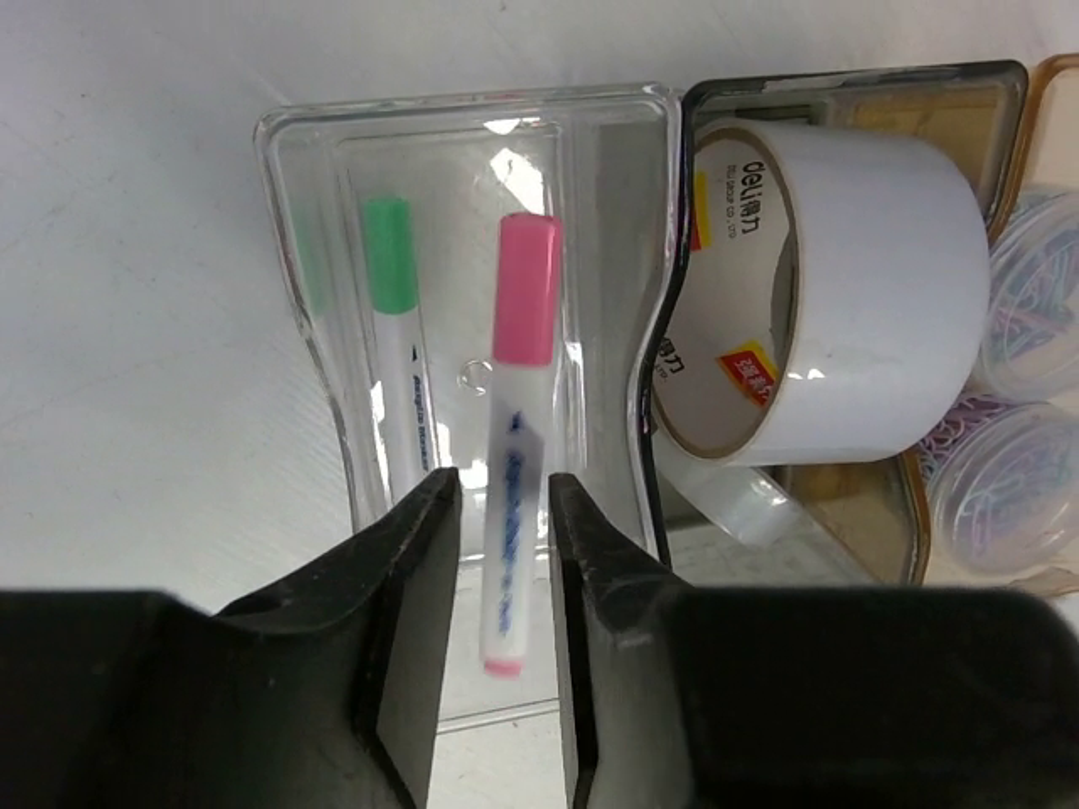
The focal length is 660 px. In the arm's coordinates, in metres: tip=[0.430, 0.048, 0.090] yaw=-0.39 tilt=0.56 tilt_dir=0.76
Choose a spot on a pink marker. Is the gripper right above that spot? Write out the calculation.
Pink marker: at (515, 439)
Where the gripper would land: (502, 484)
Error right in the image ≈ 0.003 m
Error up in the image ≈ 0.010 m
Image right, in the arm's axes = (cos(yaw), sin(yaw)) = (cos(-0.39), sin(-0.39)) = (0.925, -0.380)
Image up, in the arm's axes = (-sin(yaw), cos(yaw)) = (0.380, 0.925)
Move = error right * image right + error up * image up = 0.003 * (0.925, -0.380) + 0.010 * (0.380, 0.925) = (0.007, 0.008) m
Goal = tip + move = (0.430, 0.048) + (0.007, 0.008) = (0.437, 0.056) m
Distance to move = sqrt(0.007^2 + 0.008^2) = 0.011 m
Lined up (within 0.02 m)? 0.011 < 0.02, so yes
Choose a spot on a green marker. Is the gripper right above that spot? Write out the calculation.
Green marker: at (397, 339)
Where the gripper would land: (502, 484)
Error right in the image ≈ -0.019 m
Error up in the image ≈ 0.016 m
Image right, in the arm's axes = (cos(yaw), sin(yaw)) = (cos(-0.39), sin(-0.39)) = (0.925, -0.380)
Image up, in the arm's axes = (-sin(yaw), cos(yaw)) = (0.380, 0.925)
Move = error right * image right + error up * image up = -0.019 * (0.925, -0.380) + 0.016 * (0.380, 0.925) = (-0.011, 0.022) m
Goal = tip + move = (0.430, 0.048) + (-0.011, 0.022) = (0.419, 0.070) m
Distance to move = sqrt((-0.011)^2 + 0.022^2) = 0.025 m
Lined up (within 0.02 m)? 0.025 >= 0.02, so no
